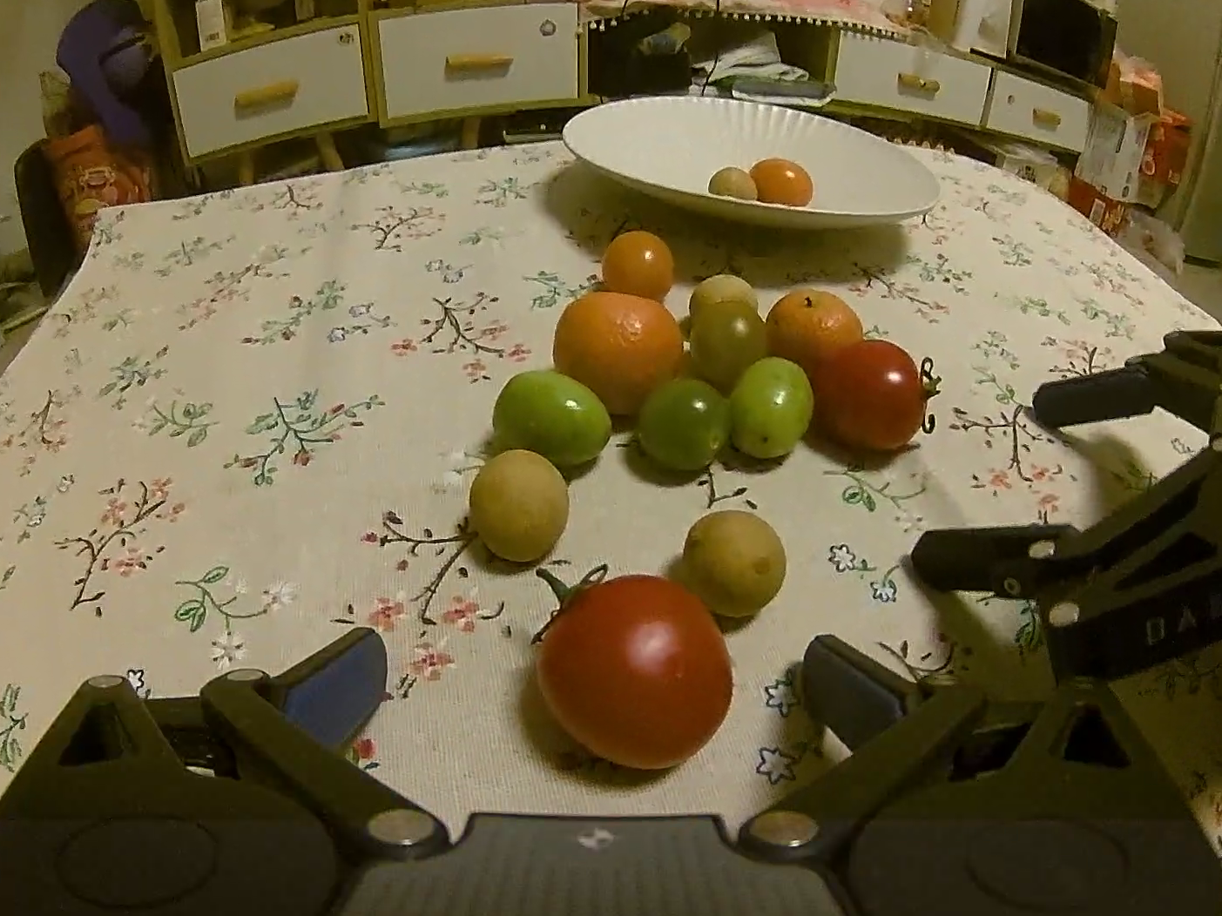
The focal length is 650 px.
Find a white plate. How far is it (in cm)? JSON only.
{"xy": [876, 195], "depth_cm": 31.4}
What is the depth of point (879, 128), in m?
1.23
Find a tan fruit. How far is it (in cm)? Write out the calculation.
Pixel: (734, 562)
Edges: (696, 522), (771, 600)
Apparent size = √((771 - 696)² + (600 - 522)²) = 108 px
Real size ≈ 2.6 cm
Distance from the camera = focal length · real size / apparent size = 650 · 2.6 / 108 = 15.6 cm
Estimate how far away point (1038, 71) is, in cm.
110.4
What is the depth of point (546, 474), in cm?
16.5
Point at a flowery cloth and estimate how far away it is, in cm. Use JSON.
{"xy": [223, 417], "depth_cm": 20.7}
